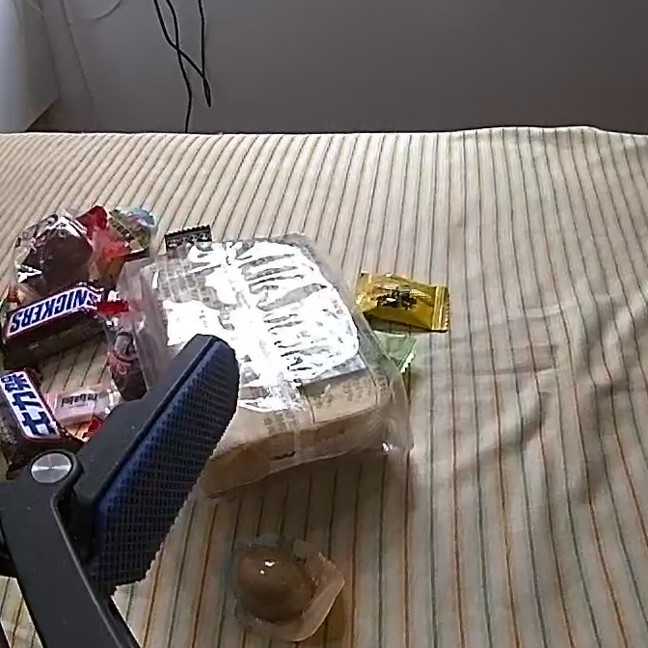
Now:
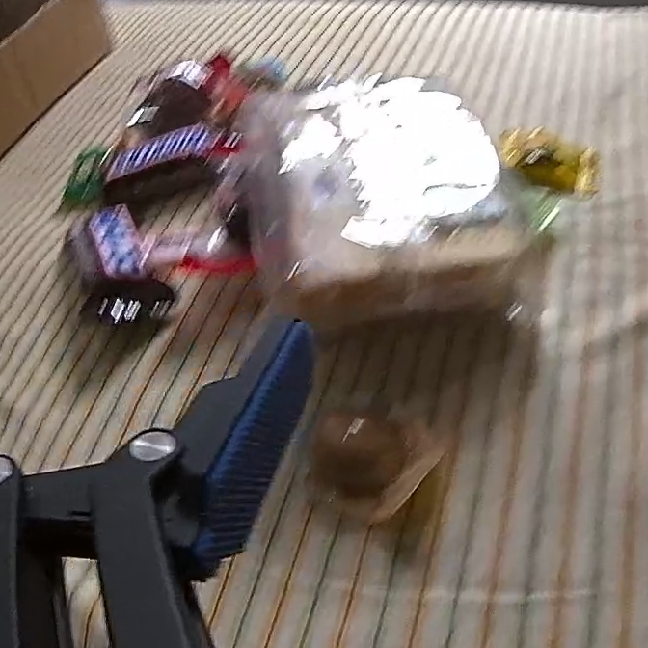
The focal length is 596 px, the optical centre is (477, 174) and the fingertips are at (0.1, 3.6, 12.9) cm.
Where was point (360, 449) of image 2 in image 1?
[276, 583]
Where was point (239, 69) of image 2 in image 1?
[114, 216]
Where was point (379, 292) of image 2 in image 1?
[270, 452]
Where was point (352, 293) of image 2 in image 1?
[247, 455]
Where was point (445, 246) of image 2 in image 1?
[320, 406]
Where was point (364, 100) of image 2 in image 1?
[235, 263]
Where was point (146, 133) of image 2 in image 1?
[35, 287]
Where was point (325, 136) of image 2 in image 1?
[205, 304]
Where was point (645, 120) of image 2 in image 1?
[491, 247]
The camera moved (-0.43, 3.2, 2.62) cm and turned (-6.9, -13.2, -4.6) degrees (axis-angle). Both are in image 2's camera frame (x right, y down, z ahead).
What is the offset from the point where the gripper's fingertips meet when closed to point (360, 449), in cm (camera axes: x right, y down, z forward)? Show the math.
In image 1: (276, 583)
Lens distortion: too large to triangulate
Depth by eye ≈ 15.6 cm
Right of the camera ≈ -3.4 cm
Down from the camera ≈ 7.9 cm
Offset = (right, down, depth) − fingertips = (-3.4, 7.9, 15.6) − (0.1, 3.6, 12.9) = (-3.5, 4.3, 2.7) cm
Between the fingers? no
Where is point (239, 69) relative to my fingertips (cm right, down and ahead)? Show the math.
In image 1: (114, 216)
Lens distortion: too large to triangulate
Depth by eye ≈ 30.7 cm
Right of the camera ≈ -13.1 cm
Down from the camera ≈ -5.8 cm
Offset = (right, down, depth) − fingertips = (-13.1, -5.8, 30.7) − (0.1, 3.6, 12.9) = (-13.2, -9.4, 17.8) cm
Between the fingers? no
